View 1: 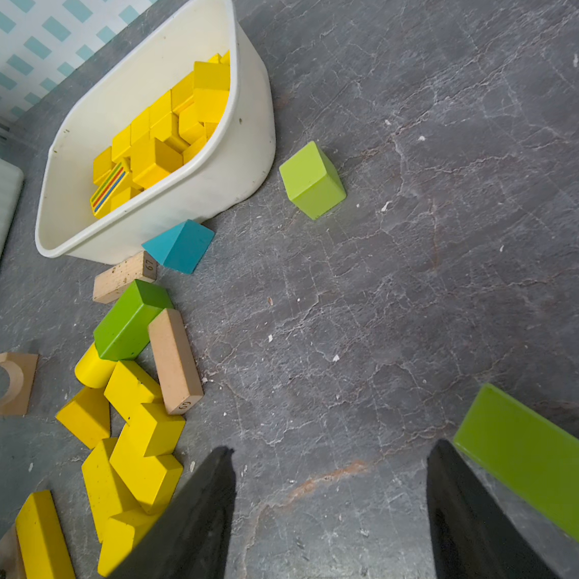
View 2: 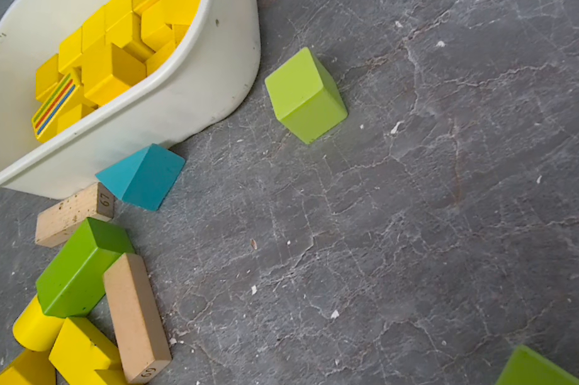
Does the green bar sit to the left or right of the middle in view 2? left
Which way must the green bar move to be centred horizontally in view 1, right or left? right
